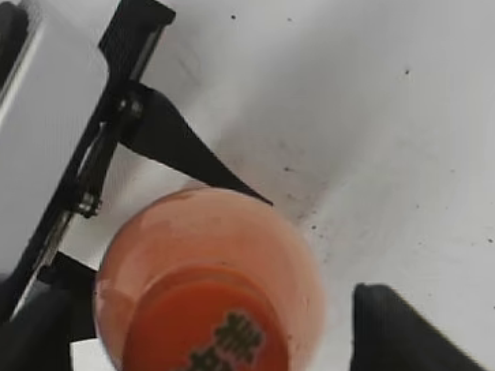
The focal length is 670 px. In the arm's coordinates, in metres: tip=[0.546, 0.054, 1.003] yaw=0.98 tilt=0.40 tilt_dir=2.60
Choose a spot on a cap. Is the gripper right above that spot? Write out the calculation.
Cap: pixel (206, 363)
Going straight down, the gripper lands at: (214, 339)
Offset right in the picture ≈ -0.001 m
Offset up in the picture ≈ -0.003 m
Picture right, in the arm's axes = (cos(yaw), sin(yaw)) = (cos(0.98), sin(0.98)) = (0.557, 0.830)
Picture up, in the arm's axes = (-sin(yaw), cos(yaw)) = (-0.830, 0.557)
Move = offset right × picture right + offset up × picture up = -0.001 × (0.557, 0.830) + (-0.003) × (-0.830, 0.557) = (0.002, -0.003) m
New position = tip + move = (0.546, 0.054) + (0.002, -0.003) = (0.548, 0.051) m
Length of the move = √(0.002² + (-0.003)²) = 0.004 m
Lined up (within 0.02 m)? 0.004 < 0.02, so yes
